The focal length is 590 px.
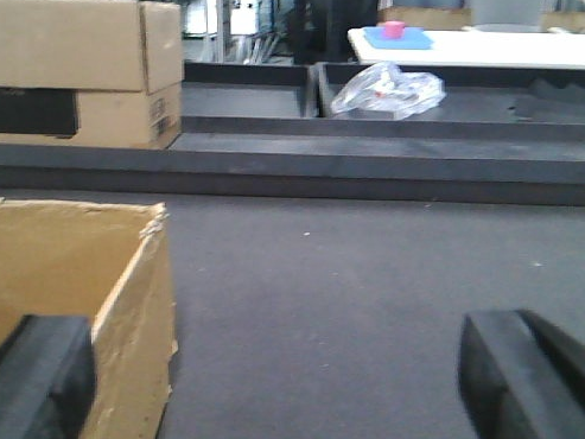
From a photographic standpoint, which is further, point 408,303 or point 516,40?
point 516,40

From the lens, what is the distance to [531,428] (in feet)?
0.278

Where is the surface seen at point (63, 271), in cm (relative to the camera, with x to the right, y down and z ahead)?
(-19.7, 4.4, 50.2)

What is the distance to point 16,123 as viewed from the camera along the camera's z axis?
872 millimetres

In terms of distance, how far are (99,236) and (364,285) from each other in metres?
0.353

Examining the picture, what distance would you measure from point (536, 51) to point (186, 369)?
6.359 ft

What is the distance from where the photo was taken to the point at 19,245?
19.42 inches

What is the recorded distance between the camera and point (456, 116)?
1586 millimetres

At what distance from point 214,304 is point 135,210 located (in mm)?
239

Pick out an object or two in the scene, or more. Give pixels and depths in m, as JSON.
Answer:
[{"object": "bigger plain box", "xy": [11, 272], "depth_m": 0.506}]

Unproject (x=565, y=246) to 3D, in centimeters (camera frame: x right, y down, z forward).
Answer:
(37.2, 3.6, 82.6)

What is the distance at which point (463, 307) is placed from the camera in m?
0.692

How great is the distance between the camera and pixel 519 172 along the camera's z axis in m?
0.908

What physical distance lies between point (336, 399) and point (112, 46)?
1.892ft

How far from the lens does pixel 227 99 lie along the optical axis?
5.468ft

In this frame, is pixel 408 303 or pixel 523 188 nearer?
pixel 408 303

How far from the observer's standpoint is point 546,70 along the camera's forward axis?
73.82 inches

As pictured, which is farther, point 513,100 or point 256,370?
point 513,100
